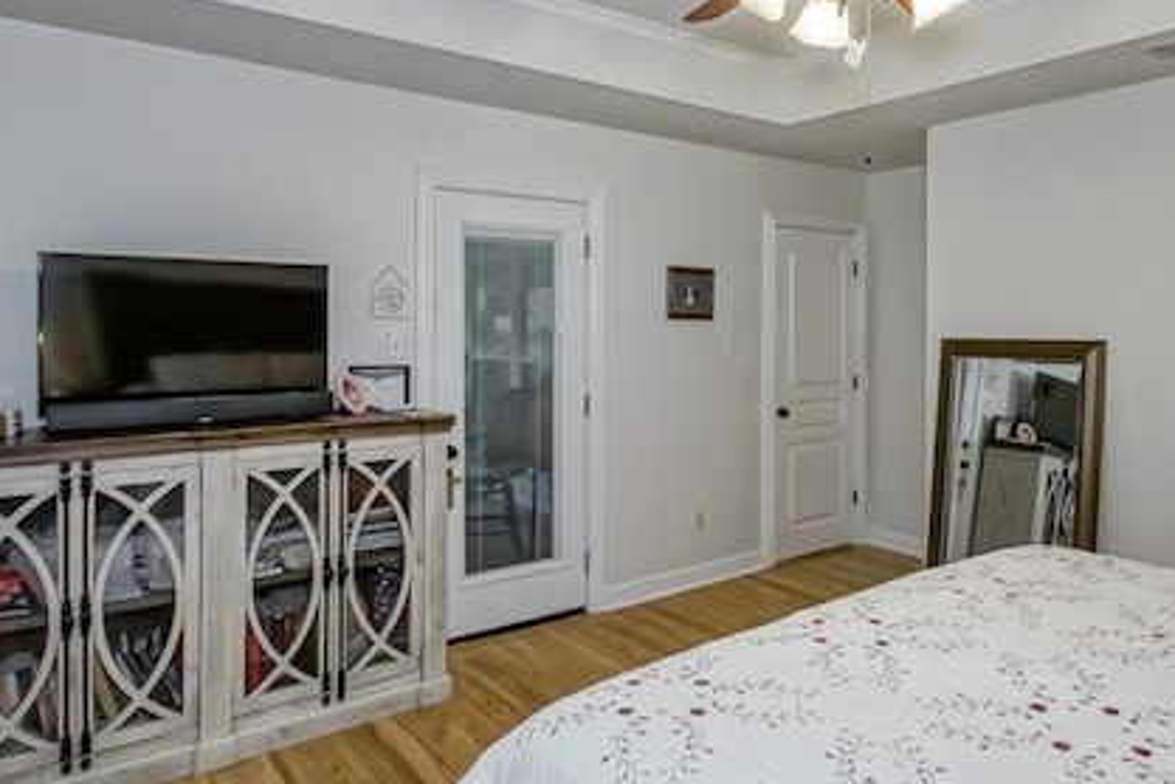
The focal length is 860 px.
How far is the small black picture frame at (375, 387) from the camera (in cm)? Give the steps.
Endpoints: (348, 372), (411, 372)
Physical size ≈ 24.8 cm
Apparent size = 411 - 348 = 63 px
Depth = focal length * physical size / apparent size = 860 * 24.8 / 63 = 338.5 cm
